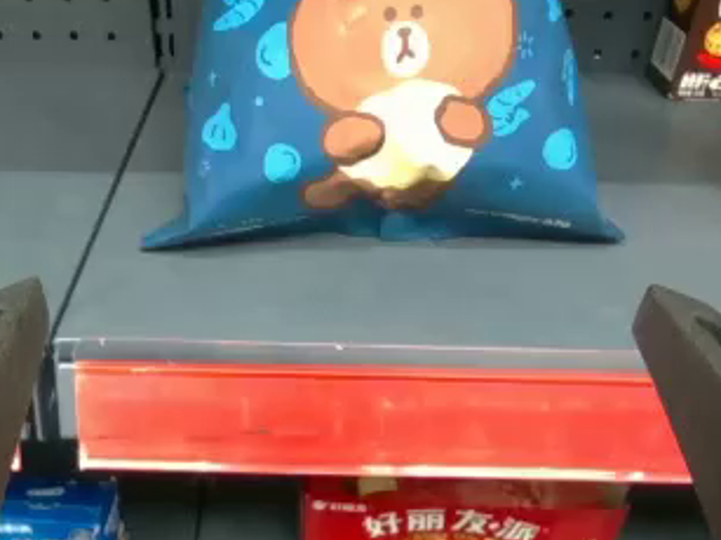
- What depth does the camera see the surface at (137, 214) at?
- 13.6 inches
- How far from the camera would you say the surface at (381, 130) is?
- 11.4 inches
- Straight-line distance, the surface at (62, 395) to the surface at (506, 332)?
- 6.5 inches
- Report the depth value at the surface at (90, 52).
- 19.1 inches
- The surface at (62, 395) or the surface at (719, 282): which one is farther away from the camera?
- the surface at (719, 282)
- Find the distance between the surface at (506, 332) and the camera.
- 11.6 inches
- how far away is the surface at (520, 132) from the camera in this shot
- 12.0 inches
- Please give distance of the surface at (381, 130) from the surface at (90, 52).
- 11.0 inches
